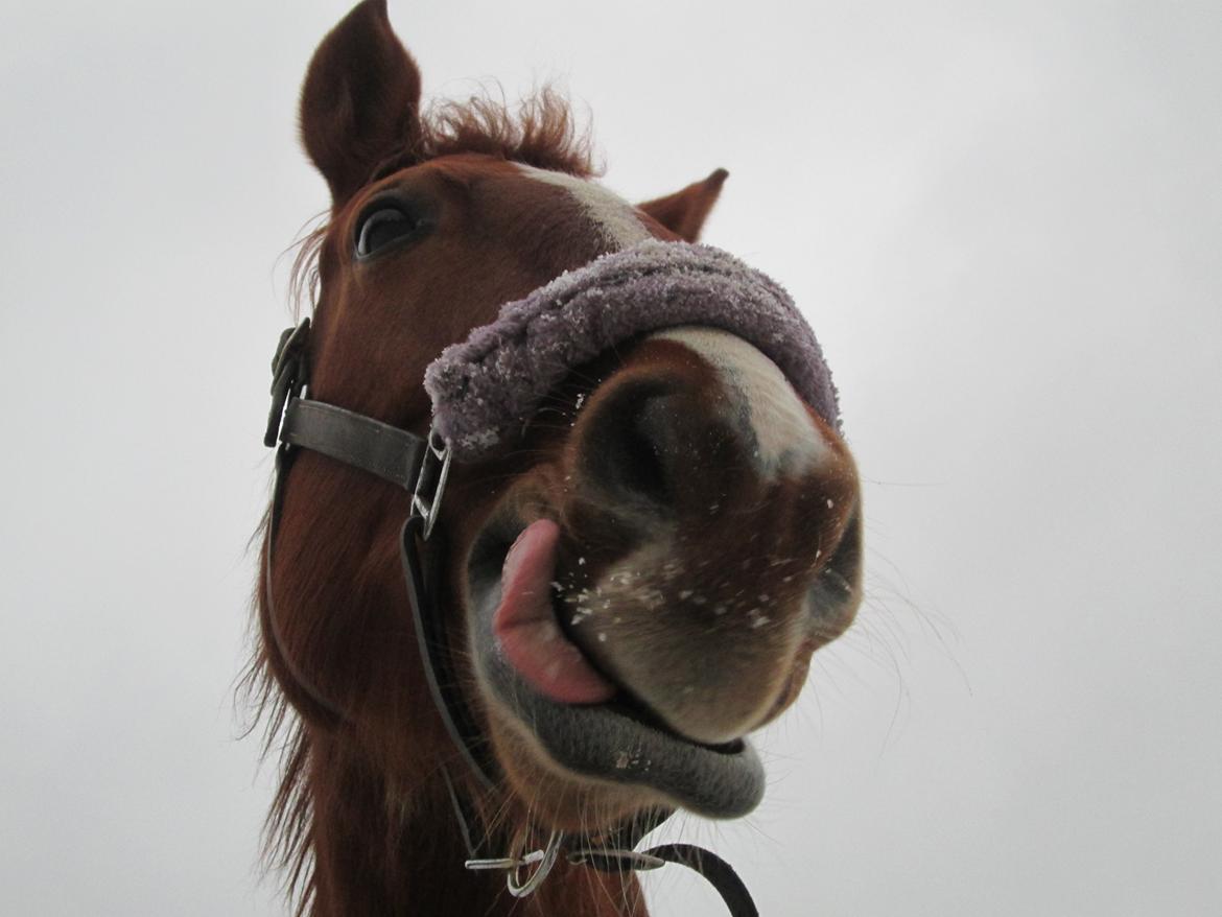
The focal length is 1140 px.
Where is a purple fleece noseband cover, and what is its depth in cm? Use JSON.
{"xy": [608, 321], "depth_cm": 53.1}
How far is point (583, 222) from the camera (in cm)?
65.0
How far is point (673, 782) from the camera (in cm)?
48.5
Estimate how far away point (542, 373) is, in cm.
54.2
